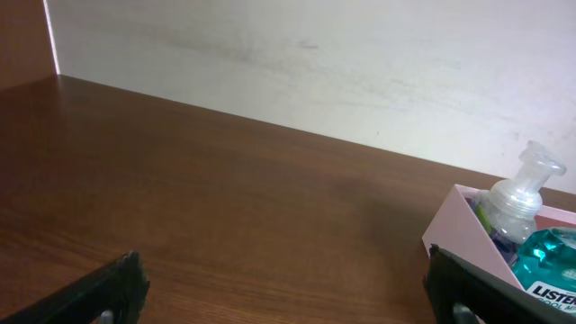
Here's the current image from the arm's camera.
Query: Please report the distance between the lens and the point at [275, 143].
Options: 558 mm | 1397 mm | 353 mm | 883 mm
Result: 558 mm
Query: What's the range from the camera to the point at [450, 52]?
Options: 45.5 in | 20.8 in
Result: 20.8 in
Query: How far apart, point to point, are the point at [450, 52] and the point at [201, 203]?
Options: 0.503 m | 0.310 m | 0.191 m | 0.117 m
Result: 0.503 m
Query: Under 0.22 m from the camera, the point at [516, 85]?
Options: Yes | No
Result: No
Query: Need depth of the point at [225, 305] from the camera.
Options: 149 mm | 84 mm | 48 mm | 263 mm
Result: 263 mm
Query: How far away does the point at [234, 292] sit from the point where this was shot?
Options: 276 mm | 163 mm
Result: 276 mm
